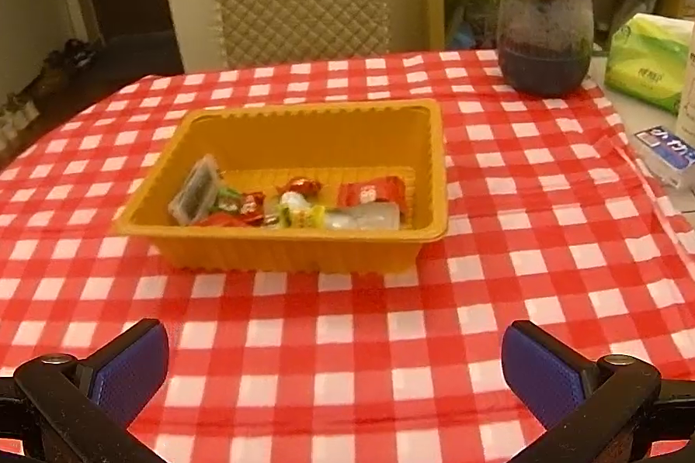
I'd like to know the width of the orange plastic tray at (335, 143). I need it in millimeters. ~276 mm.
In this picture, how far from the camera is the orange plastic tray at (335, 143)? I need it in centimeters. ~61.0 cm.
